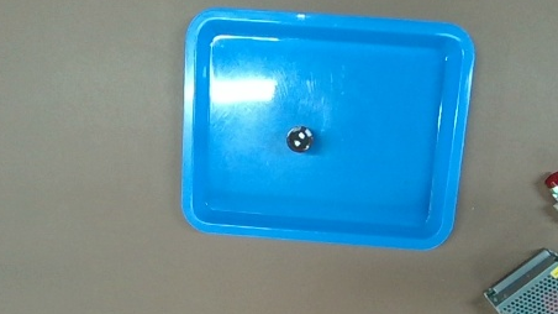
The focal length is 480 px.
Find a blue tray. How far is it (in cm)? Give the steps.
Position in the image: (388, 183)
Opposite edges: (184, 116), (464, 139)
Apparent size = √((464 - 184)² + (139 - 116)²) = 281 px
Actual size ≈ 33.2 cm
Depth = focal length × actual size / apparent size = 480 × 33.2 / 281 = 56.7 cm
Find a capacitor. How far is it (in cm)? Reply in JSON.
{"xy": [301, 140], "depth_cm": 54.9}
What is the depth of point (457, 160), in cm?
56.4
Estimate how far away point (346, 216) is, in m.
0.610
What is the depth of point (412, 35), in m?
0.544
